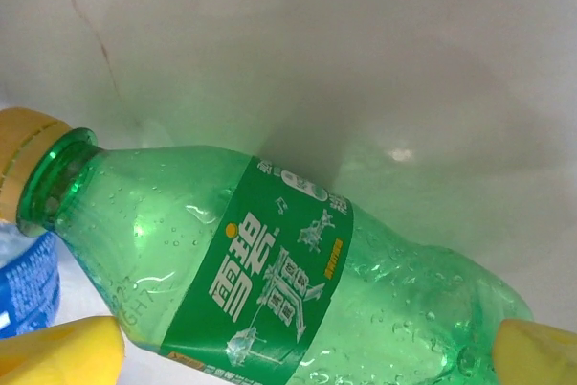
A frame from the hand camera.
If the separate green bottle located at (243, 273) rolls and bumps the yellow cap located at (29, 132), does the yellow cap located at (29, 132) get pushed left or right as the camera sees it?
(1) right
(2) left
2
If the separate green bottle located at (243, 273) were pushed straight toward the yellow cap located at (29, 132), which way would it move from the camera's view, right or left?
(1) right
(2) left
2
